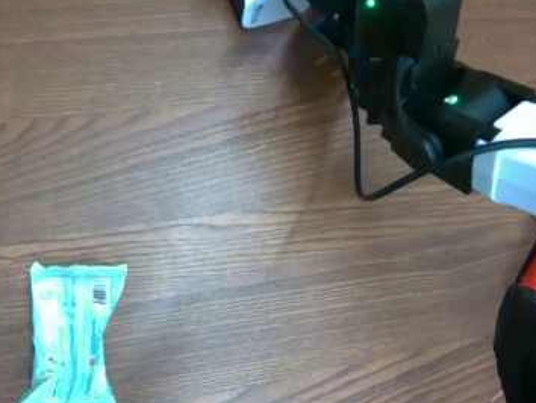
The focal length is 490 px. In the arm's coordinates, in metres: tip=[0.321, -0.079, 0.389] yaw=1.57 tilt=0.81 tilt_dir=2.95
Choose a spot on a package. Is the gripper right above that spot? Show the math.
Package: at (77, 290)
Spot straight below the gripper: (144, 308)
Error right in the picture ≈ -0.061 m
Error up in the picture ≈ 0.015 m
Picture right, in the arm's axes = (cos(yaw), sin(yaw)) = (cos(1.57), sin(1.57)) = (0.001, 1.000)
Picture up, in the arm's axes = (-sin(yaw), cos(yaw)) = (-1.000, 0.001)
Move = error right * picture right + error up * picture up = -0.061 * (0.001, 1.000) + 0.015 * (-1.000, 0.001) = (-0.015, -0.061) m
New position = tip + move = (0.321, -0.079) + (-0.015, -0.061) = (0.306, -0.140) m
Distance to move = sqrt((-0.015)^2 + (-0.061)^2) = 0.063 m
Lined up (within 0.02 m)? 0.063 >= 0.02, so no
